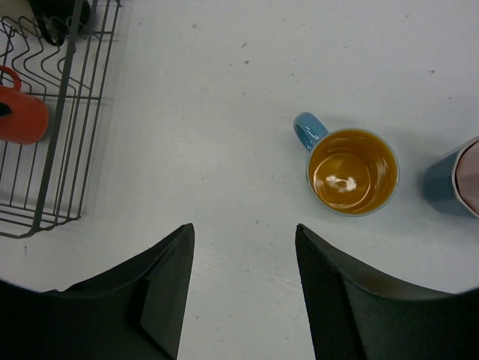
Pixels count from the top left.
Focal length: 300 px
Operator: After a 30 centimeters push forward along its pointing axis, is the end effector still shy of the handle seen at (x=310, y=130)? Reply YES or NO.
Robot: NO.
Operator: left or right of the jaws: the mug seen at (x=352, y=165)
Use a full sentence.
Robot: The mug seen at (x=352, y=165) is positioned to the gripper's right.
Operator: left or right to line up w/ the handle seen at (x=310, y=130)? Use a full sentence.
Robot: Relative to my fingers, the handle seen at (x=310, y=130) is on my right.
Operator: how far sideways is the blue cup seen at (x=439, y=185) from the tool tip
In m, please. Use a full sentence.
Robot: To line the gripper up with the blue cup seen at (x=439, y=185), it needs to move 0.195 meters to the right.
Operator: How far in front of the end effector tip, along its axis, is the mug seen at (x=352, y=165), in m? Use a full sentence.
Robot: The along-axis distance from the fingertips to the mug seen at (x=352, y=165) works out to 0.176 meters.
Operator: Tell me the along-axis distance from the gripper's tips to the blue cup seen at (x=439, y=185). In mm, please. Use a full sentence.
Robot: The forward distance from the fingertips along the gripper's axis to the blue cup seen at (x=439, y=185) is 104 millimeters.
